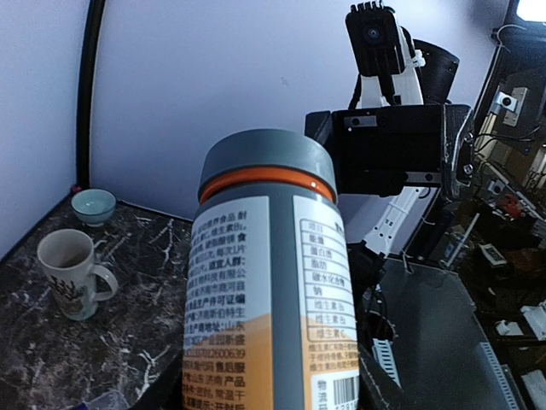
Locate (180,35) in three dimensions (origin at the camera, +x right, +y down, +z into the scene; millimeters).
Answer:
(-200, -397, 582)

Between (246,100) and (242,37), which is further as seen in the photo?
(246,100)

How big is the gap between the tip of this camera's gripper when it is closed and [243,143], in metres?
0.075

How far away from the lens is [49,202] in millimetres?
613

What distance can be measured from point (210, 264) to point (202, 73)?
0.652 metres

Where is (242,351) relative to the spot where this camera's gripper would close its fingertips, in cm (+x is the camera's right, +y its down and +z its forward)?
(-0.8, -2.0, -3.0)

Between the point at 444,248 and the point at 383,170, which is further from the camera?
the point at 444,248

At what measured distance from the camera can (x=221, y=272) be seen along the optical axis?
7.3cm

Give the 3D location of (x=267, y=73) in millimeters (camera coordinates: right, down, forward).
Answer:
(3, -302, 621)

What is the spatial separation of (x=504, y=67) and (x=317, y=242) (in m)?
0.861

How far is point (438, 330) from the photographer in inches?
24.01

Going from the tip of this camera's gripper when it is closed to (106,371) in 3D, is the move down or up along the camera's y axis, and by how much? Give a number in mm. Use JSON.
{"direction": "down", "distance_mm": 200}

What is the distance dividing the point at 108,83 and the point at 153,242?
428 mm

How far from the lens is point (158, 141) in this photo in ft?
2.333

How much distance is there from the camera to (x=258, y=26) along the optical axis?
568mm

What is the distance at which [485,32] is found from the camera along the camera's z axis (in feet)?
1.674

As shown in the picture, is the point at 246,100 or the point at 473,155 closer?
the point at 473,155

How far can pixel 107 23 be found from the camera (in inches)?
22.07

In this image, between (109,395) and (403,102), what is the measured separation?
0.506 metres

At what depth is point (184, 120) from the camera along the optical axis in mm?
683

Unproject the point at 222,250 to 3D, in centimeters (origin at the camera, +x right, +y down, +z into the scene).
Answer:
(-1.2, 1.2, 7.7)

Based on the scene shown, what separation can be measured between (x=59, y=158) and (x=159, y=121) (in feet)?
0.950

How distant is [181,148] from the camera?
71.8 centimetres

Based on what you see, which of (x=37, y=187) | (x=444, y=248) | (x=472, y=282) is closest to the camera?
(x=37, y=187)

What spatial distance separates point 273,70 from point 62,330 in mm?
673

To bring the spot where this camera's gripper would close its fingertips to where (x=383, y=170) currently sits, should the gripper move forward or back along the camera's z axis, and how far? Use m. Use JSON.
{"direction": "forward", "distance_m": 0.121}

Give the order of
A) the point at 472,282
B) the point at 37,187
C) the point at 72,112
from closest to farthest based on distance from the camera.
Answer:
the point at 37,187 → the point at 72,112 → the point at 472,282
